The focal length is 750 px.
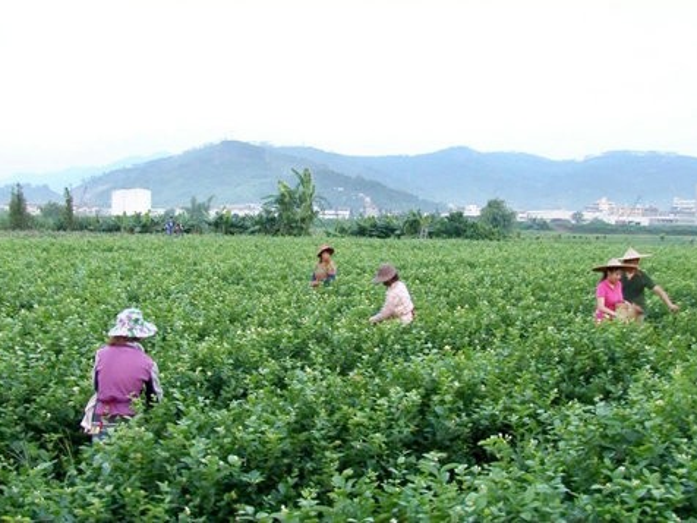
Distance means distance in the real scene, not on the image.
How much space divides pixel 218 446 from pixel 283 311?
17.4 ft

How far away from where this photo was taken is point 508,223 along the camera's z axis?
74.8m

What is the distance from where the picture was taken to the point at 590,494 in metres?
3.77

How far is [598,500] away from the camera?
3367 mm

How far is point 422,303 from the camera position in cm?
1052

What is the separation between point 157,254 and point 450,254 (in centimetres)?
1001

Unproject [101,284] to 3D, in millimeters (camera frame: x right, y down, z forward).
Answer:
(-4340, 413, 12996)

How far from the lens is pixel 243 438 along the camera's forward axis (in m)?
4.05

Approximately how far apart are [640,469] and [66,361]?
14.8 ft

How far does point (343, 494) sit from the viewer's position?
3.30 meters

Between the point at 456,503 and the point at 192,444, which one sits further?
the point at 192,444

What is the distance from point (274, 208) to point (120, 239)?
1840 cm

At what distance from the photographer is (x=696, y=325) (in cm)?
992

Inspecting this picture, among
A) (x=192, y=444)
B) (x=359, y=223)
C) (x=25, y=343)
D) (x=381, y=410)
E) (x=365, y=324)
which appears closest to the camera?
(x=192, y=444)

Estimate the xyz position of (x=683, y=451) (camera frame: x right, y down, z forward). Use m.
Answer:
(1.72, 0.98, 3.92)

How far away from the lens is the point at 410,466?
476 centimetres

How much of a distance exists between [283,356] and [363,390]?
1991mm

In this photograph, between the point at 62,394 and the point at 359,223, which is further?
the point at 359,223

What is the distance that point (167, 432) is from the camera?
14.5 feet

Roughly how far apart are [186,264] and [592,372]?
13.3 metres

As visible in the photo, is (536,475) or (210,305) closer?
(536,475)

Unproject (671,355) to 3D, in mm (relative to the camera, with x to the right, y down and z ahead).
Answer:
(2992, 870, 7085)

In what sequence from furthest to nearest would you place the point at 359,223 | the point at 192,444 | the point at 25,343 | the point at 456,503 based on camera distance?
1. the point at 359,223
2. the point at 25,343
3. the point at 192,444
4. the point at 456,503
